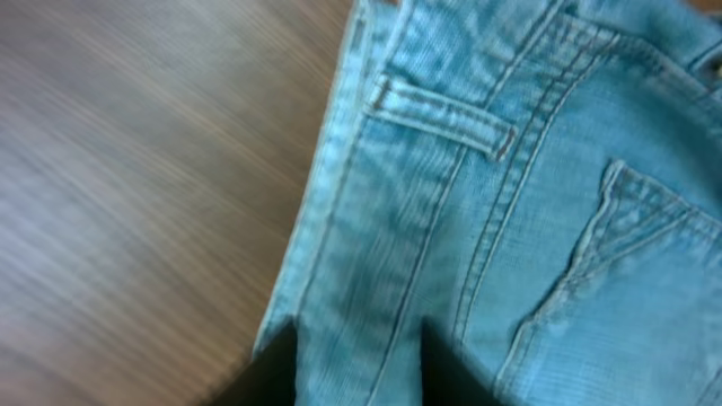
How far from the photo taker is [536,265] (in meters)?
0.172

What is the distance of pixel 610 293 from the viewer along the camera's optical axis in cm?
18.3

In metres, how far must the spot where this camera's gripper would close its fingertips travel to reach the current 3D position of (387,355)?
0.087

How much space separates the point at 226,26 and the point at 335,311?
0.414ft

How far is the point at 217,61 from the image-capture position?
141 millimetres

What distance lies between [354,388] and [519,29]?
175 millimetres

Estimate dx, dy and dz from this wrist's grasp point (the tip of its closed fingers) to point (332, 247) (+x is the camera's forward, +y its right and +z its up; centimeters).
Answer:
(6.5, -1.2, 1.5)

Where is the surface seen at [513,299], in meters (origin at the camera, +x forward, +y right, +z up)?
(0.173, 0.072, -0.045)

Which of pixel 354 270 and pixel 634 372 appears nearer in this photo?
pixel 354 270

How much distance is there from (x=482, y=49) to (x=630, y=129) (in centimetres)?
8.1

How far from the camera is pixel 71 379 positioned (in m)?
0.155

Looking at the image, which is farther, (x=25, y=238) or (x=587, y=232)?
(x=587, y=232)

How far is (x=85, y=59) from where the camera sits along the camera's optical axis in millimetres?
132

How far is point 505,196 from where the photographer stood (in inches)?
6.46

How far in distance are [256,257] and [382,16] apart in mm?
114

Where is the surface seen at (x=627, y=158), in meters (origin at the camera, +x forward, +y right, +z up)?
(0.169, 0.124, 0.021)

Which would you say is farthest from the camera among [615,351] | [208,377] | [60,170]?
[615,351]

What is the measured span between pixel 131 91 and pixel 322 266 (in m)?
0.102

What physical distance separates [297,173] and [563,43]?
0.411 feet

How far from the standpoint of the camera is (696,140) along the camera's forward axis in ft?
0.573

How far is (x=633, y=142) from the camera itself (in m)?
0.169

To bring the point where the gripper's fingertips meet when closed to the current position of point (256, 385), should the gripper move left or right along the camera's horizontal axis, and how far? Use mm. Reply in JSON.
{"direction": "left", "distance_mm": 17}

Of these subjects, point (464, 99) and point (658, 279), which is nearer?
point (464, 99)

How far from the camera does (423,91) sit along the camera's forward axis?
15.1 cm

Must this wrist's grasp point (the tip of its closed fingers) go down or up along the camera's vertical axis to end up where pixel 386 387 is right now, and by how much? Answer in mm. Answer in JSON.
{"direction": "down", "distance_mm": 54}

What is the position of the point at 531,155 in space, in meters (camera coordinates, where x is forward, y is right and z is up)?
(0.162, 0.076, 0.022)

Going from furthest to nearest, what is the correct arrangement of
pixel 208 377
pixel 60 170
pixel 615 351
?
pixel 615 351 > pixel 208 377 > pixel 60 170
